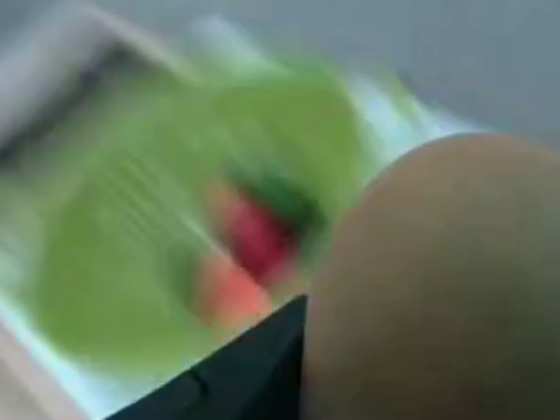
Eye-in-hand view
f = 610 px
Of the surface at (x=157, y=110) and the brown egg-shaped fruit at (x=477, y=347), nearest the camera position is the brown egg-shaped fruit at (x=477, y=347).
Of the surface at (x=151, y=219) and the surface at (x=353, y=281), nearest the camera position is the surface at (x=353, y=281).
Of the surface at (x=338, y=268) and the surface at (x=538, y=0), nearest the camera position is the surface at (x=338, y=268).
